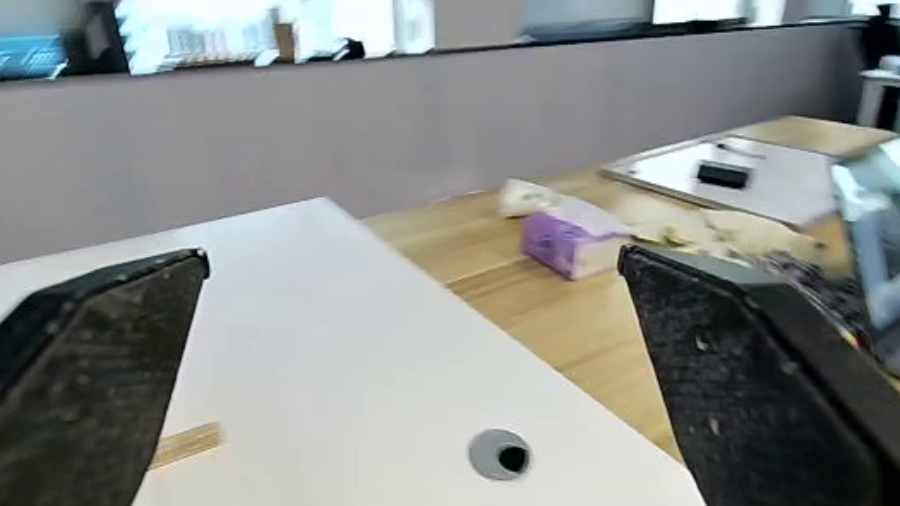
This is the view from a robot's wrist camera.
need width of the small round grey disc
I need it in centimeters.
5.5cm

